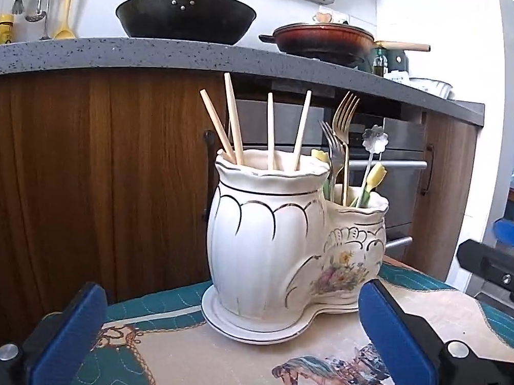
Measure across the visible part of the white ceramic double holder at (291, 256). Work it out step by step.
Real span: about 15.1 cm
Opposite edges: (288, 339), (303, 155)
Span in pixels = sqrt((303 - 288)^2 + (339 - 155)^2) = 185 px
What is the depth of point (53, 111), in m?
0.387
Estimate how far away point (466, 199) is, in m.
0.975
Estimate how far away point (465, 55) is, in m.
0.877
